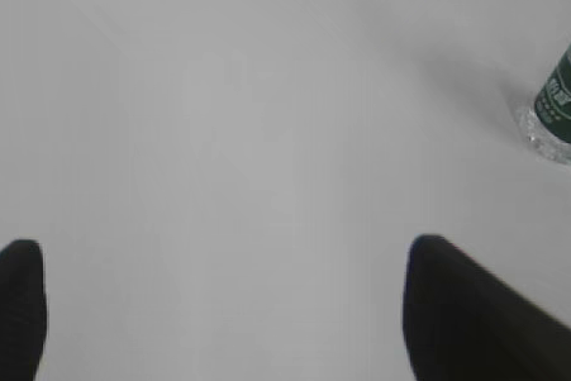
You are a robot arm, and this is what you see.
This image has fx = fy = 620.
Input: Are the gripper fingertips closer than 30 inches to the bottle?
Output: Yes.
